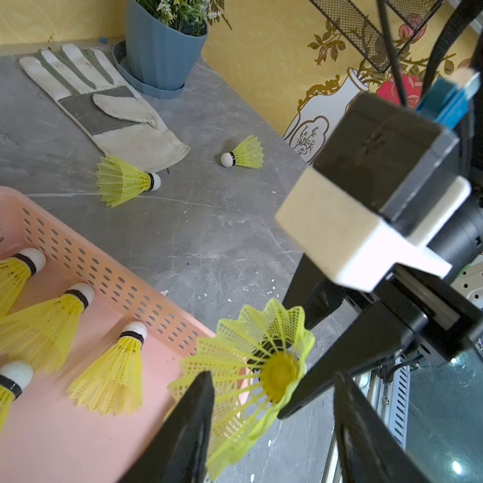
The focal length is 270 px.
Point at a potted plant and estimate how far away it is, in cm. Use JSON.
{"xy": [166, 25], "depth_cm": 42.6}
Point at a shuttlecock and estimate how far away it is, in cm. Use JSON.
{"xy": [107, 388], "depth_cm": 26.1}
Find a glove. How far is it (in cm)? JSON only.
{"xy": [77, 76], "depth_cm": 44.1}
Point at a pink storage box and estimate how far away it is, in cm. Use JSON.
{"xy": [59, 443], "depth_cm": 24.0}
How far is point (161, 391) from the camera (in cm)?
29.9
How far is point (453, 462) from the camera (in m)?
0.472
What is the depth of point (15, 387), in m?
0.225
